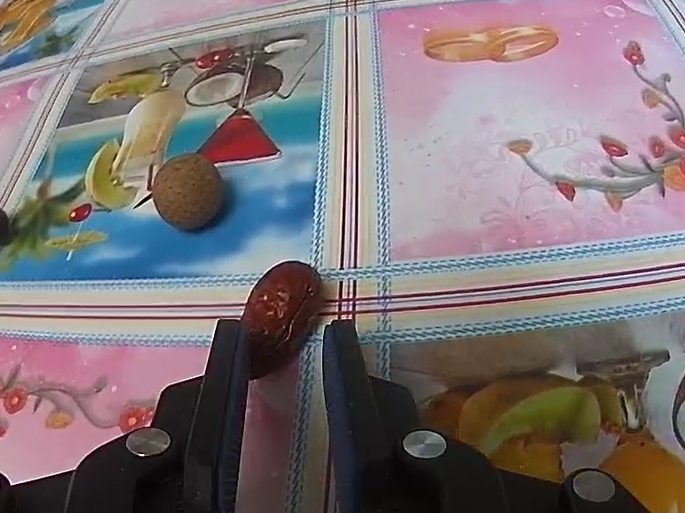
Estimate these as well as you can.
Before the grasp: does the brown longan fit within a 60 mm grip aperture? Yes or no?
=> yes
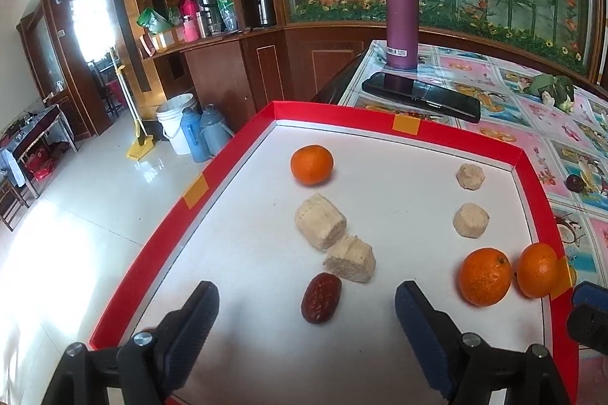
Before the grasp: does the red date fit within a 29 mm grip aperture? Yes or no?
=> yes
